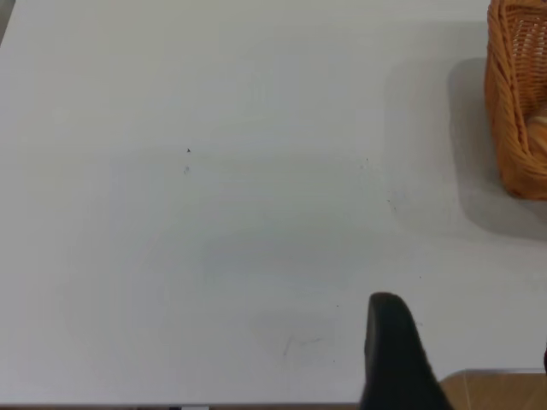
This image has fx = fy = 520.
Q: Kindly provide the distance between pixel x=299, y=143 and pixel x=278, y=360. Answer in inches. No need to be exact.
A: About 8 in
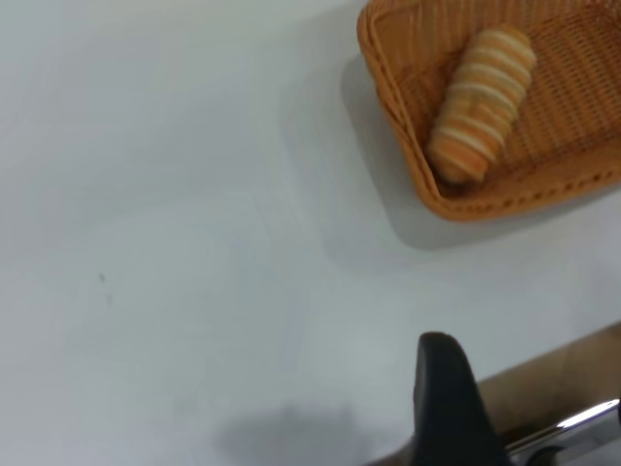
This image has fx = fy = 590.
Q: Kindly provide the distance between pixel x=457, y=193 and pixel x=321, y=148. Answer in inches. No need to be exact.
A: About 5 in
